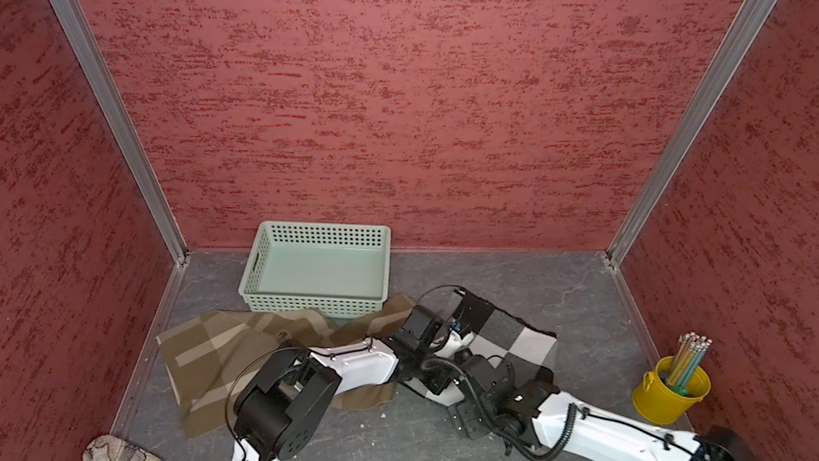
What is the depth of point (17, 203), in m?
0.71
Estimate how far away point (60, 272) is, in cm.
81.0
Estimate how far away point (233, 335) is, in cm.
105.6
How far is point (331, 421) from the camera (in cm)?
93.2
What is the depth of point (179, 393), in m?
0.97
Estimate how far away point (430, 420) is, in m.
0.94
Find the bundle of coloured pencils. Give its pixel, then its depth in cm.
(691, 348), 84.7 cm
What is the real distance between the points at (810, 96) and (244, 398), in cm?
96.1
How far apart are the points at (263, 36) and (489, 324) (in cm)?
75.5
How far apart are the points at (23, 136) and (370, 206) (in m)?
0.69
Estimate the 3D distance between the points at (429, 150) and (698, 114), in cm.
55.9
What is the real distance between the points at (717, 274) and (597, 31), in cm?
52.4
